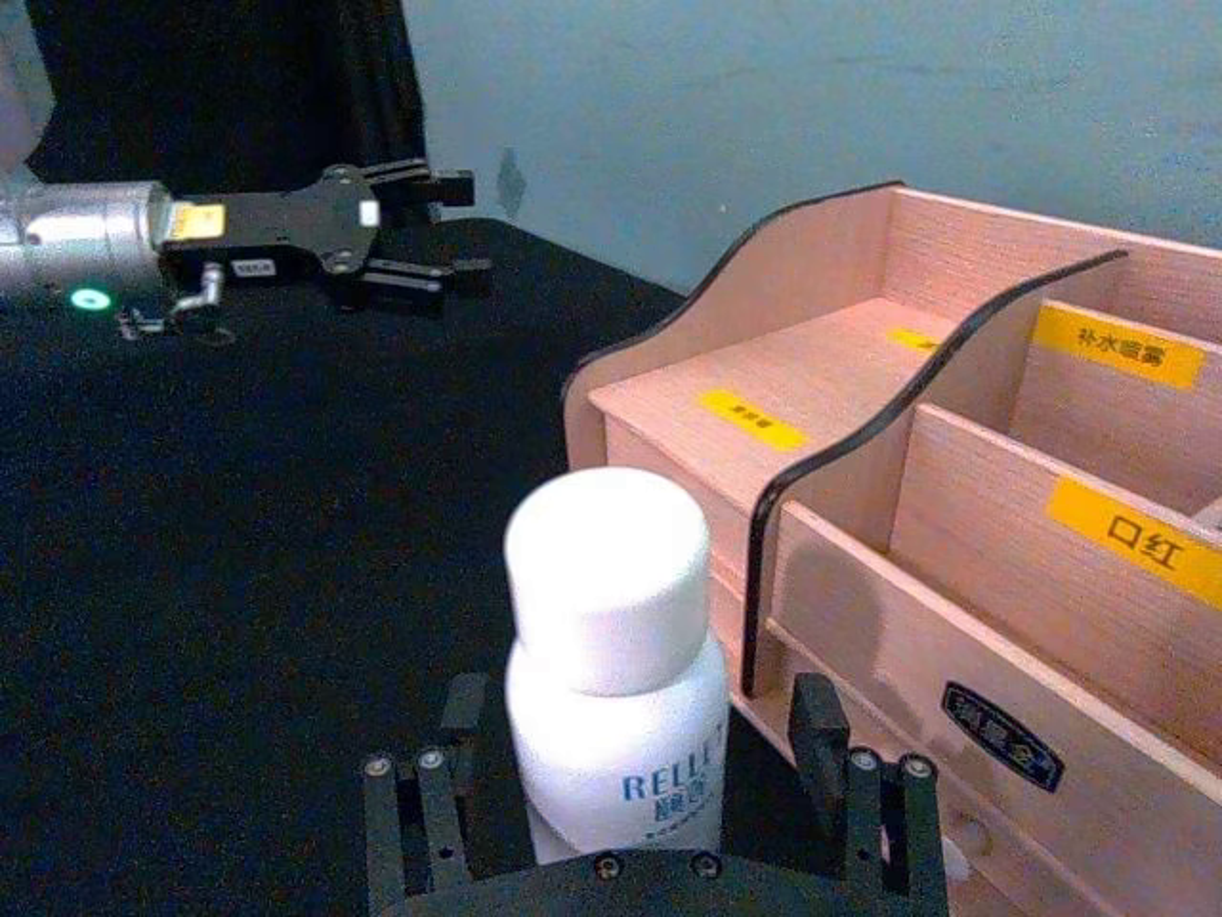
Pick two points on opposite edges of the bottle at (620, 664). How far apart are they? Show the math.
Actual size: about 4.4 cm
Endpoints: (507, 668), (725, 661)
Size in the image = sqrt((725 - 507)^2 + (668 - 661)^2) = 218 px
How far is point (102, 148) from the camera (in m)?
0.80
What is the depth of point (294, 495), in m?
0.40
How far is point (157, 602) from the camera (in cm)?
33.6
